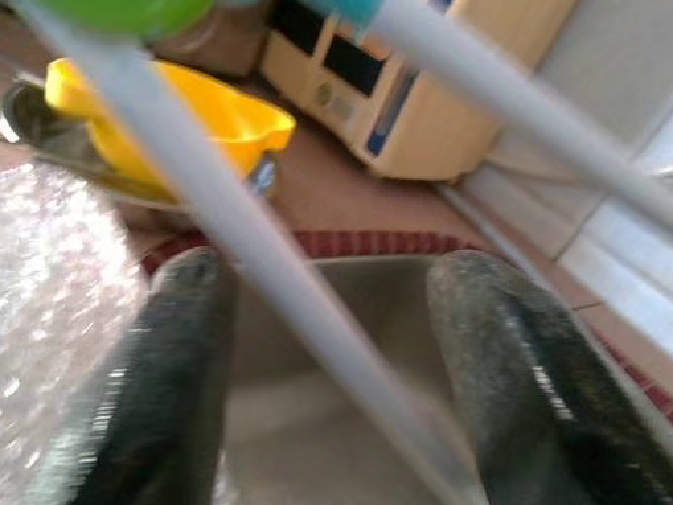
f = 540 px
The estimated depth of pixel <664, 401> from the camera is 378 mm.
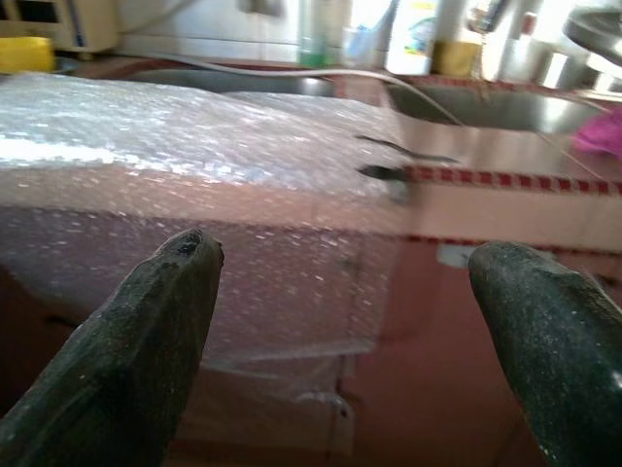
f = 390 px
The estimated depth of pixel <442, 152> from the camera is 432 mm.
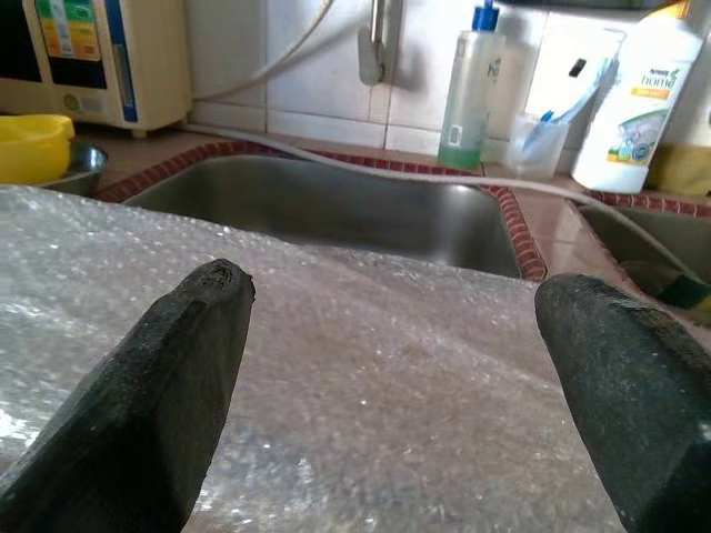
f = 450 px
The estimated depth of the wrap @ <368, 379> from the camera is 208 mm.
